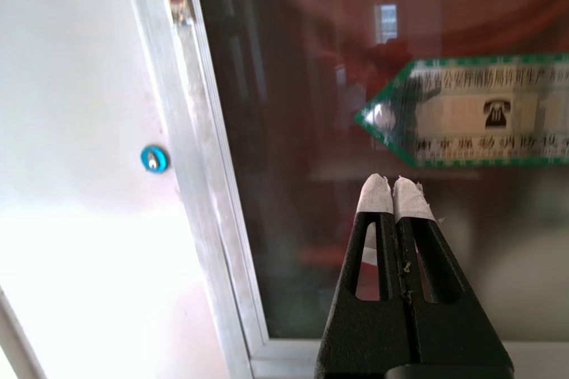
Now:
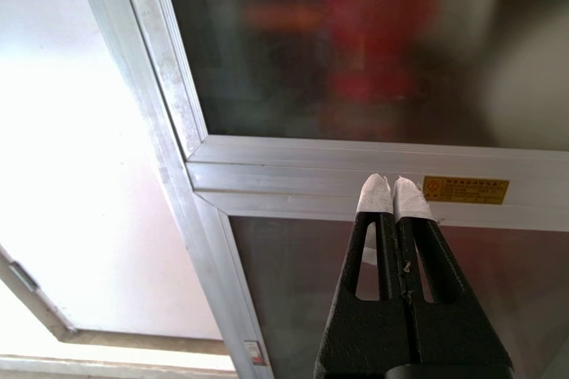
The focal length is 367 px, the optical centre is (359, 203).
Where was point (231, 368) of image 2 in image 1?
out of view
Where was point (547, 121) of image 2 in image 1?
[525, 313]
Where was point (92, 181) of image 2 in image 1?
[155, 351]
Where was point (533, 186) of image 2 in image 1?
[526, 361]
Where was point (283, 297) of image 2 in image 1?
out of view
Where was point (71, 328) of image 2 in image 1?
out of view
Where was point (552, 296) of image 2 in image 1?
out of view
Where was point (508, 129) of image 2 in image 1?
[496, 321]
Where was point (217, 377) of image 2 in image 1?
out of view
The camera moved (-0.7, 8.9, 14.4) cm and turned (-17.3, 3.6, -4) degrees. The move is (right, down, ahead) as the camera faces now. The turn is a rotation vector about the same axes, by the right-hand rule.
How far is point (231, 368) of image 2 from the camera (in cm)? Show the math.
Match in image 1: out of view, so can't triangulate
Depth ≈ 110.8 cm
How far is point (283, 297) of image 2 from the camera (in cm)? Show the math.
Match in image 1: out of view, so can't triangulate
Depth ≈ 55.2 cm
